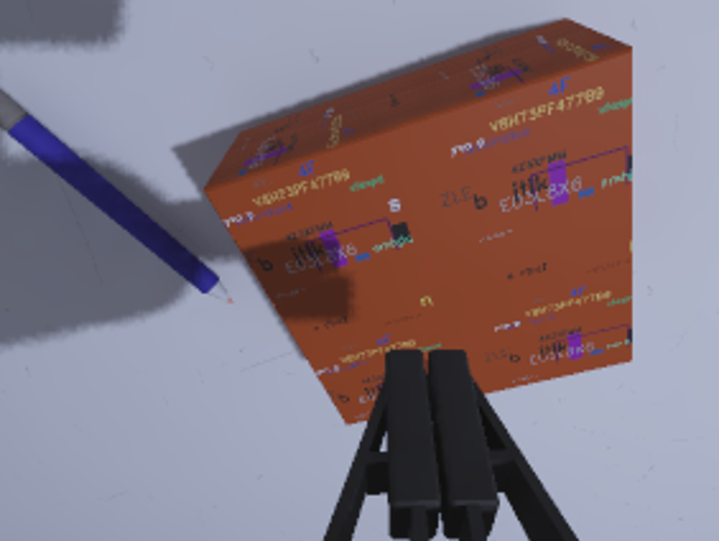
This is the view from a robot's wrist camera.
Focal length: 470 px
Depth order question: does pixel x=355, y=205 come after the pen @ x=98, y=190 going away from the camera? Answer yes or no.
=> no
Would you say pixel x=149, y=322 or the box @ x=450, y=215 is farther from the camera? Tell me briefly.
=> Of the pair pixel x=149, y=322 and the box @ x=450, y=215, the one farther out is pixel x=149, y=322.
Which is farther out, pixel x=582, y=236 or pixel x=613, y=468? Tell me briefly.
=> For pixel x=582, y=236 versus pixel x=613, y=468, the deeper object is pixel x=613, y=468.
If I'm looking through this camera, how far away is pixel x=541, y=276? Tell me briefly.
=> The z-distance from the camera to pixel x=541, y=276 is 14.2 cm.
